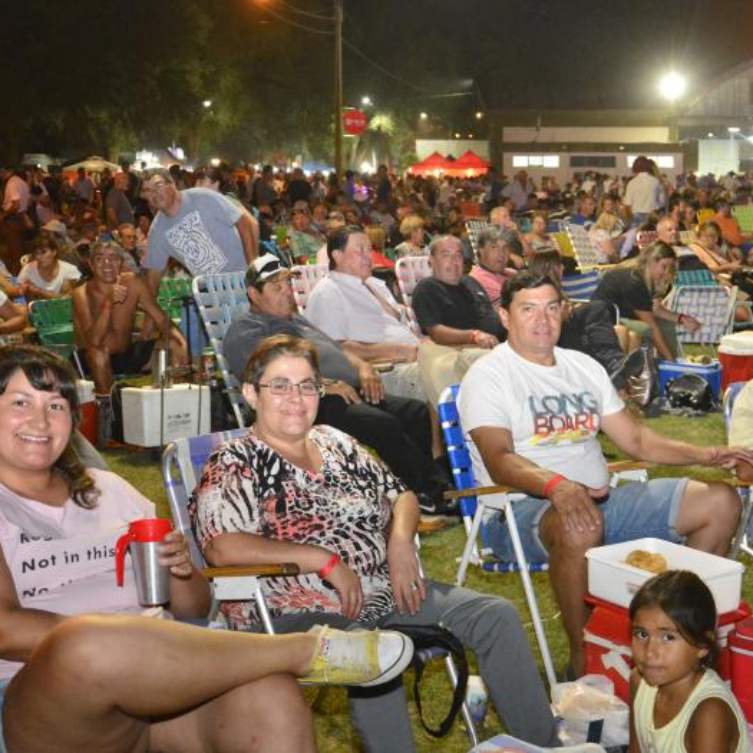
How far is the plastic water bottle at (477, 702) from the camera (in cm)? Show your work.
Edge pixels: (480, 676), (473, 722)
True span: about 15.2 cm
Apparent span = sqrt((480 - 473)^2 + (722 - 676)^2) = 47 px
Focal length: about 1260 px
Distance = focal length * true span / apparent span = 1260 * 15.2 / 47 = 407.5 cm
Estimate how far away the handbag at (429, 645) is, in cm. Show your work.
Edge pixels: (404, 624), (444, 737)
True span: about 34.9 cm
Apparent span = sqrt((444 - 404)^2 + (737 - 624)^2) = 120 px
Distance = focal length * true span / apparent span = 1260 * 34.9 / 120 = 366.4 cm
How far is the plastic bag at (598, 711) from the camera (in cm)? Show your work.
Edge pixels: (552, 708), (628, 708)
True span: about 24.0 cm
Apparent span = 628 - 552 = 76 px
Distance = focal length * true span / apparent span = 1260 * 24.0 / 76 = 397.9 cm
